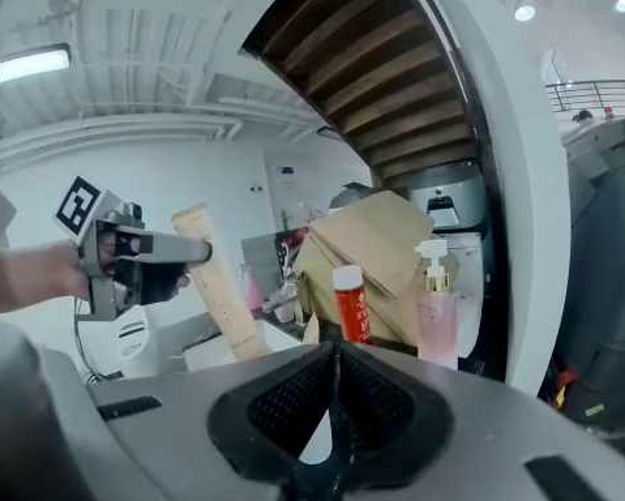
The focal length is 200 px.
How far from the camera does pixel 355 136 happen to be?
2034 millimetres

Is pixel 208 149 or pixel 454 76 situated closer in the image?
pixel 454 76

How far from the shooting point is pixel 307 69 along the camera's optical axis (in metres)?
1.392

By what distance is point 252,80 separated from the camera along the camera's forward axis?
1.572m

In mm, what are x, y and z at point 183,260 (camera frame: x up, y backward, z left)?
(-11, -202, 142)

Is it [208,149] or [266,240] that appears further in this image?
[208,149]

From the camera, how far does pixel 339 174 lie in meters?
3.707

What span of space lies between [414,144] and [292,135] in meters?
1.989

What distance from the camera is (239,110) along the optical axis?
76.11 inches

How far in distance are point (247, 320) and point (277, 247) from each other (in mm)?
807

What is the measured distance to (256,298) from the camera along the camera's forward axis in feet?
2.798

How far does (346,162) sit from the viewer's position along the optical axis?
3773 millimetres

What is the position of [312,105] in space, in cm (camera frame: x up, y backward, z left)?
(143.2, -167.6, 3.6)

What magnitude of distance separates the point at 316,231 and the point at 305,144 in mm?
3346

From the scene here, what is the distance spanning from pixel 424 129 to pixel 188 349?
244.4 centimetres

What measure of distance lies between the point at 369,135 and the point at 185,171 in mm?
2264

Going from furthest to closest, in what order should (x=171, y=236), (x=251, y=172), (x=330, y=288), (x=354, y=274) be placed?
1. (x=251, y=172)
2. (x=330, y=288)
3. (x=354, y=274)
4. (x=171, y=236)

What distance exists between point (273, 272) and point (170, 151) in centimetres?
224.0

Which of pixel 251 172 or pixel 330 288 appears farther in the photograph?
pixel 251 172

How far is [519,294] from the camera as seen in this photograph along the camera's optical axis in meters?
0.512

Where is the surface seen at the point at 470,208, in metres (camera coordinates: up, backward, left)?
(0.265, -0.990, -0.989)

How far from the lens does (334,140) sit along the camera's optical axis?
11.678 feet

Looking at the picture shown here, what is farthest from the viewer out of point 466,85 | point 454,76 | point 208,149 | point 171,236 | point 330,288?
point 208,149
